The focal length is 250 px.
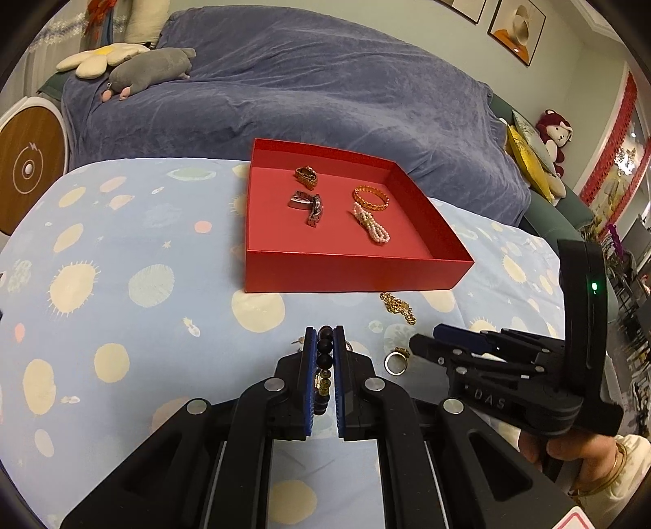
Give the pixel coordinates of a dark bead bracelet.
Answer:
(324, 349)

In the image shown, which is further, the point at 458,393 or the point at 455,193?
the point at 455,193

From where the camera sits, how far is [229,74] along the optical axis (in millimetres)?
829

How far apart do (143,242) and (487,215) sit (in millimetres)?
1239

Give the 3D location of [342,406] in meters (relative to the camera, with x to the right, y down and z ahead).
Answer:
(0.005, 0.042, 0.072)

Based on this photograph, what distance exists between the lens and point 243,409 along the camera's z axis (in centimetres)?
6.5

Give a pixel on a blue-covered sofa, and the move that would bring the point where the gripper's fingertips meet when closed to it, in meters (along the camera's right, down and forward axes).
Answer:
(305, 90), offset (-0.092, -0.833, 0.754)

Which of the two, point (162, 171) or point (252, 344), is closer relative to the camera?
point (252, 344)

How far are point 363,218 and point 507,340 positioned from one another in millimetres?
221

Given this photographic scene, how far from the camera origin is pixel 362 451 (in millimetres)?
146

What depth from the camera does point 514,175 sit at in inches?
40.36

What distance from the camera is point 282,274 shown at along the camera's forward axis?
0.664ft

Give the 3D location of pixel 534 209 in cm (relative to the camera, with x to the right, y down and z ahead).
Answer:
(110.4, -34.2, 96.9)

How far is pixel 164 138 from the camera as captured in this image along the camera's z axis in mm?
634

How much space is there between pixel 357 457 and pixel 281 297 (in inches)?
5.76

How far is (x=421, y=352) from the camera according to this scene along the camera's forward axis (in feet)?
0.60

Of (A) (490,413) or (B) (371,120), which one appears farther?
(B) (371,120)

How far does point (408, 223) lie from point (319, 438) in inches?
12.29

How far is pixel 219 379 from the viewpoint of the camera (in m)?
0.16
